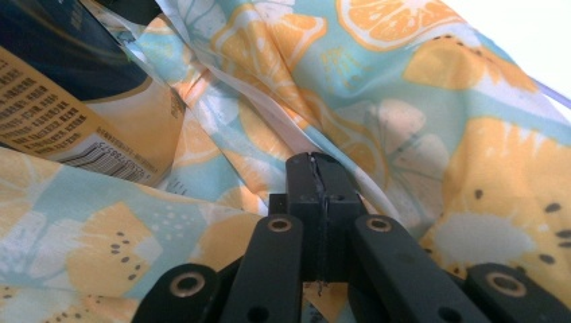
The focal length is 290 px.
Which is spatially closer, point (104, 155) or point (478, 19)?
point (104, 155)

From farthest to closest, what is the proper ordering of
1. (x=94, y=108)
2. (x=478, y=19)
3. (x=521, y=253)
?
(x=478, y=19)
(x=94, y=108)
(x=521, y=253)

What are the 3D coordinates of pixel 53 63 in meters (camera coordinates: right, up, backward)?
(-0.058, 0.024, -0.073)

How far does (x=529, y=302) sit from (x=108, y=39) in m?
0.124

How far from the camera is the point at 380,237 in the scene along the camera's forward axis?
0.064 meters

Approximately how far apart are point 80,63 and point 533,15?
0.618 feet

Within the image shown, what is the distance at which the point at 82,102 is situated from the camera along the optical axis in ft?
0.273

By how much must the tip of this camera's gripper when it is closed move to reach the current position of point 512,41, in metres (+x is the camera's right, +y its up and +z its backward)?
(0.096, 0.062, -0.022)

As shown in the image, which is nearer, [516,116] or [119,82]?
[516,116]

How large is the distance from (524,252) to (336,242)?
40 mm

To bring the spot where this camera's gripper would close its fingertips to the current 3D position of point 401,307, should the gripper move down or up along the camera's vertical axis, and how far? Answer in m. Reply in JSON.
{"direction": "down", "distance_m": 0.019}

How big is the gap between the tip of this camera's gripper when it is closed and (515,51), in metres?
0.113

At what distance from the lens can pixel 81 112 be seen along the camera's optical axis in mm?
84

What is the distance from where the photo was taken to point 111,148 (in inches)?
3.85

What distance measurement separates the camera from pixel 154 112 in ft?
0.368

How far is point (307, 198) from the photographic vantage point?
0.258 feet

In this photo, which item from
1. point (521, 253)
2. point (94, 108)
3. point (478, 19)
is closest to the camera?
point (521, 253)

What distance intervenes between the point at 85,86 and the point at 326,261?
8.4 cm

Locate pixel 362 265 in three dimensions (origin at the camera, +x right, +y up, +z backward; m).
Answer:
(0.018, -0.024, -0.068)

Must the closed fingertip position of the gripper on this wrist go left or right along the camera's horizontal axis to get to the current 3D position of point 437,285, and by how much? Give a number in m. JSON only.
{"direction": "right", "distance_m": 0.018}

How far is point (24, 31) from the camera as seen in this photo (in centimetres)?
6.6

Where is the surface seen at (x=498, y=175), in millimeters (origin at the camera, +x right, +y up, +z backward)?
(46, -3, -62)

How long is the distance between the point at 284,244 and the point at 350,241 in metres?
0.019

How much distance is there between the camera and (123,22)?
15.0cm

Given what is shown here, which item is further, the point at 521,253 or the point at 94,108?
the point at 94,108

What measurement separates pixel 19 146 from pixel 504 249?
123 millimetres

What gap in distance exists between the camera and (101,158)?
0.319 ft
